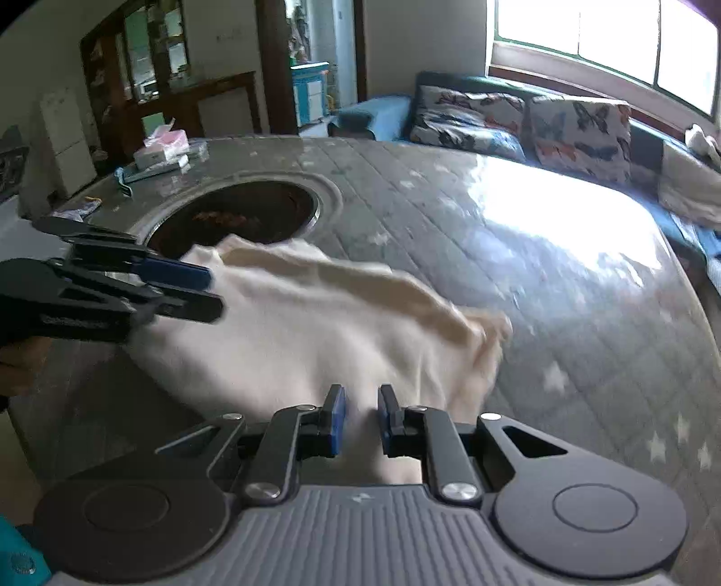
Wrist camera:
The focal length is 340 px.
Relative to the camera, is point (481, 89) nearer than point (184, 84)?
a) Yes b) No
a
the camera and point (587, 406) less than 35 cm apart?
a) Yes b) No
a
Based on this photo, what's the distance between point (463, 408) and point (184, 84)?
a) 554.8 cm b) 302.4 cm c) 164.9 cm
b
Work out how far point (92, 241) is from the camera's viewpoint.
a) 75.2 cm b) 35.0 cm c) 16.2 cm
c
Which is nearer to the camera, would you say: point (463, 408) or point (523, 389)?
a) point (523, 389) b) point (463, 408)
b
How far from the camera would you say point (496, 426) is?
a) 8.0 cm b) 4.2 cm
a
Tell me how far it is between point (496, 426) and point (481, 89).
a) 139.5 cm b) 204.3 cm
b
